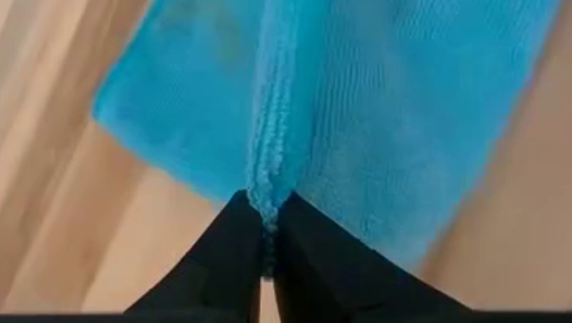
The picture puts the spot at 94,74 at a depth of 259 mm.
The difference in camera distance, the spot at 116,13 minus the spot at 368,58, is 46 mm.
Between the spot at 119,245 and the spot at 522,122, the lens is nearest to the spot at 522,122.
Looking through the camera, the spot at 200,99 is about 236 mm away.
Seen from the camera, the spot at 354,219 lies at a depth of 207 mm.
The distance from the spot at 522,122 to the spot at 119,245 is 187 mm.
